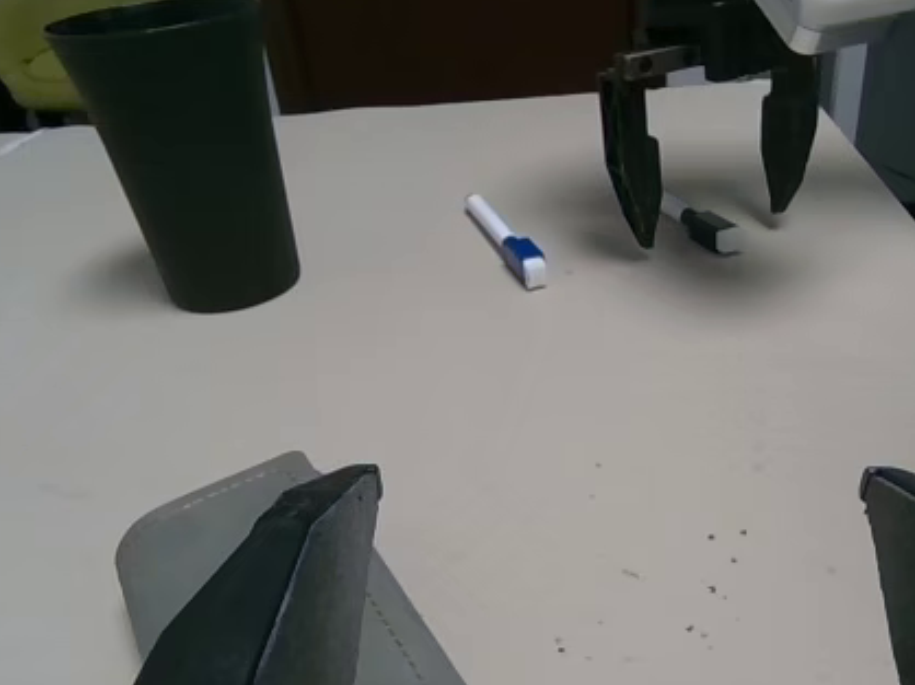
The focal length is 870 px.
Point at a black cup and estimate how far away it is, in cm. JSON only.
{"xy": [169, 71], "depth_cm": 35.4}
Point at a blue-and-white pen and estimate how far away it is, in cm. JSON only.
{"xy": [519, 250], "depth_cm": 40.6}
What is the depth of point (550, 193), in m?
0.506
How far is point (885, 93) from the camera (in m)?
2.118
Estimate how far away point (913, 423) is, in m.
0.290
